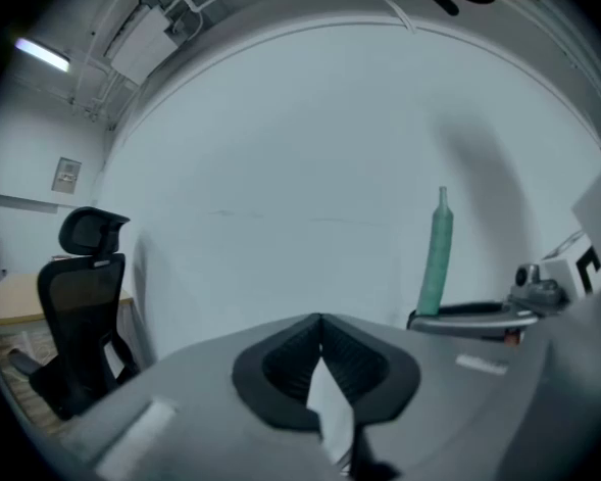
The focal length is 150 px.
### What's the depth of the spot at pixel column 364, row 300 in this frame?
29.9 cm

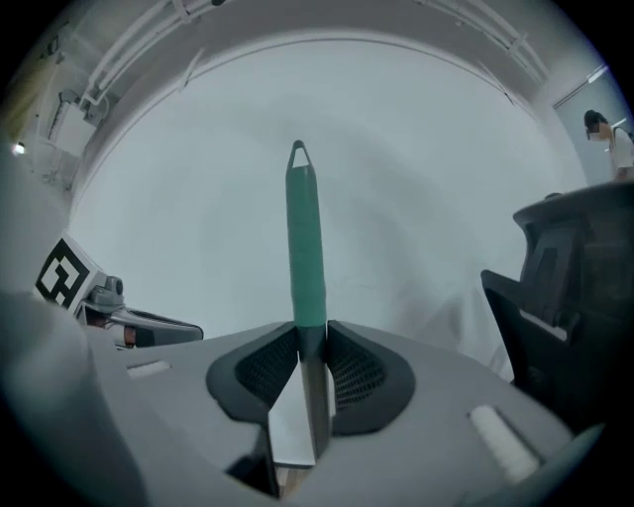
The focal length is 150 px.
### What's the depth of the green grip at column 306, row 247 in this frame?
9.7 cm

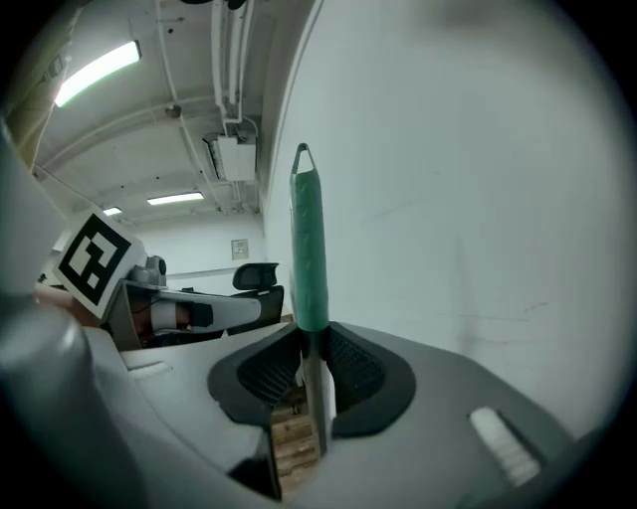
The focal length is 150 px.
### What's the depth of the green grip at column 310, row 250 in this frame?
8.9 cm

